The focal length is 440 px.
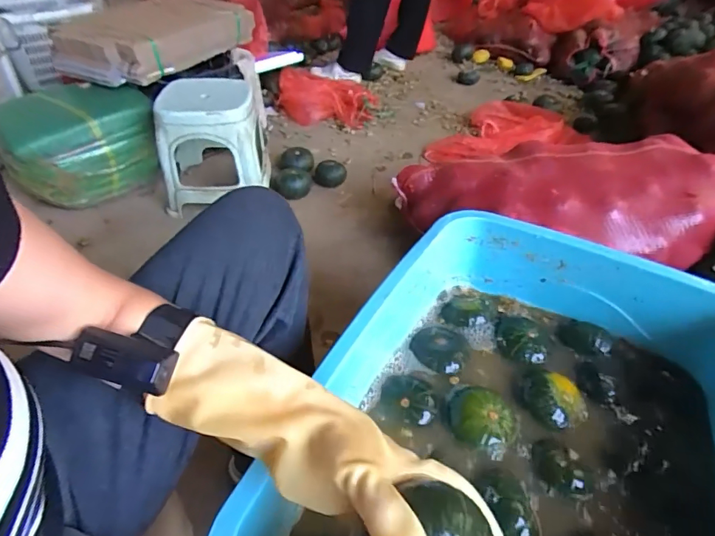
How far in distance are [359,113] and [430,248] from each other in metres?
1.156

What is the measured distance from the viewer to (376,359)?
1.947 ft

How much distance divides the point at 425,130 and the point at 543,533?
139.8cm

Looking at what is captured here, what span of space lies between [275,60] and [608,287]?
4.468ft

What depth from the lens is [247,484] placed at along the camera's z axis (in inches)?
15.46

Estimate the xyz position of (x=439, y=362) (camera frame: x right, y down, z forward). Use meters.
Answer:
(0.116, 0.134, 0.626)

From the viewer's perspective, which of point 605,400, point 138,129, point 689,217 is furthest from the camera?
point 138,129

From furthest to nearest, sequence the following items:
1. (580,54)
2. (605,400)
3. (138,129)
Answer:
(580,54) > (138,129) > (605,400)

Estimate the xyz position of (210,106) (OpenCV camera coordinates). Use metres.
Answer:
(-0.371, -0.408, 1.117)

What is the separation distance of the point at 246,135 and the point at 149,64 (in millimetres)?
385

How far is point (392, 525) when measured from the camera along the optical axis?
26.7cm

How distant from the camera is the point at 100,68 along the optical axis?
1.185m

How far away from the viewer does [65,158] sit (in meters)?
1.093

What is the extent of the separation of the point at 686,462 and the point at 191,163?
1.346m

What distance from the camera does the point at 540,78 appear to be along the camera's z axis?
1.951m

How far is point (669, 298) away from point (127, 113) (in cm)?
124.7

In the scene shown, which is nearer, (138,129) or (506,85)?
(138,129)

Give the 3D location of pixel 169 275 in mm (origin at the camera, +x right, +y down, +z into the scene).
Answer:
(-191, 8, 448)

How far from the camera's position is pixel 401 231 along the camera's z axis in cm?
115.0

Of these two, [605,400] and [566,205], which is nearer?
[605,400]

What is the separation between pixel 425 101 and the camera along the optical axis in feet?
6.002

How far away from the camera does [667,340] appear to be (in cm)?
61.5

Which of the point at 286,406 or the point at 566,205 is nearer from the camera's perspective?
the point at 286,406
